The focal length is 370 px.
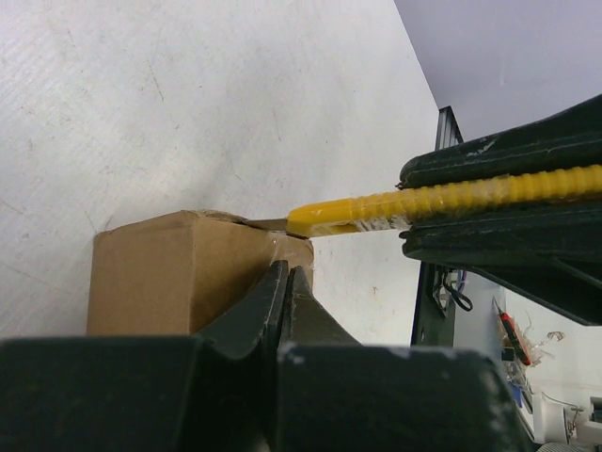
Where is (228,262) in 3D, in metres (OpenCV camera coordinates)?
(-0.025, 0.011, 0.129)

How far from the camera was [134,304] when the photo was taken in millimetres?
135

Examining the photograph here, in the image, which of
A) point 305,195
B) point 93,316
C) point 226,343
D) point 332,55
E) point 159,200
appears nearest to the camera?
point 226,343

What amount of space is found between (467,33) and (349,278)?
0.497 metres

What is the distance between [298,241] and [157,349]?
0.424 feet

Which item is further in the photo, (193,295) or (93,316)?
(93,316)

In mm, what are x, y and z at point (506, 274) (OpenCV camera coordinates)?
(69, 15, 122)

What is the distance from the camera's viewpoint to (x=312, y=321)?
8.7 cm

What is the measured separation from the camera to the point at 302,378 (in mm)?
31

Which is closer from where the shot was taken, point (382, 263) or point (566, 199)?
point (566, 199)

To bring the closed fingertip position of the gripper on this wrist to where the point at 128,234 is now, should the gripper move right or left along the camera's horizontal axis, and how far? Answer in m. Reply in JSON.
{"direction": "left", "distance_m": 0.061}

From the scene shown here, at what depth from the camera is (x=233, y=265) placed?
5.15 inches

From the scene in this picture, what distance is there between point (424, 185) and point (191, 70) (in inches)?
6.50

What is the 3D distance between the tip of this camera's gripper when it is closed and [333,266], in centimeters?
17.2

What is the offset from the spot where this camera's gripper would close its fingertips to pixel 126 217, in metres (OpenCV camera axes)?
(-0.077, -0.023, 0.026)

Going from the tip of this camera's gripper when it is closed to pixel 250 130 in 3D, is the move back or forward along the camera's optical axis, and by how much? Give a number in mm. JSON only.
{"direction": "forward", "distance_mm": 104}

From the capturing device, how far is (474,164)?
11.0 cm

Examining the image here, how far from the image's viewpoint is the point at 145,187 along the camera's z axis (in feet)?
0.607

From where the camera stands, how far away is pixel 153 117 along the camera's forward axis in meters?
0.194

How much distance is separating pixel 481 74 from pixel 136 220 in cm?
66.1

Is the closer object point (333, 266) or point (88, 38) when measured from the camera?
point (88, 38)

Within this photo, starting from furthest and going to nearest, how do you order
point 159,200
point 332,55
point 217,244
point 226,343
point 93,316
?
point 332,55 > point 159,200 > point 93,316 > point 217,244 > point 226,343

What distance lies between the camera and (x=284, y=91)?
29.1 centimetres

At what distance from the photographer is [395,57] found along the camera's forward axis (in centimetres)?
51.3

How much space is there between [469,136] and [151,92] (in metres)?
0.702

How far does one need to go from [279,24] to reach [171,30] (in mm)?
117

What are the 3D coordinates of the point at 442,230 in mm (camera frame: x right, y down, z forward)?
(43, 0, 110)
